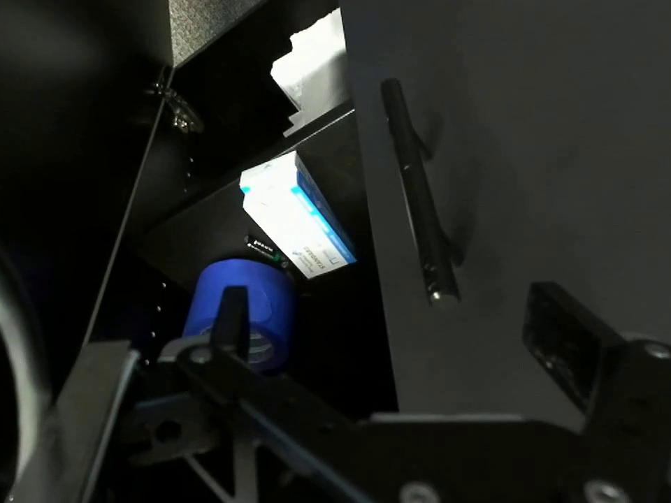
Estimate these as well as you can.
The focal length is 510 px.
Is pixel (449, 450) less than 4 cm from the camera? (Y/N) N
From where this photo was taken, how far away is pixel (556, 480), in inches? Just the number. 3.2
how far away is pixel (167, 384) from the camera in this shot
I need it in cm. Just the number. 11.0
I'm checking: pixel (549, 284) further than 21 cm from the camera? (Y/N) N
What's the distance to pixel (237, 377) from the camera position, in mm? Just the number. 104
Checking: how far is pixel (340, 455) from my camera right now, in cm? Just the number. 7.8
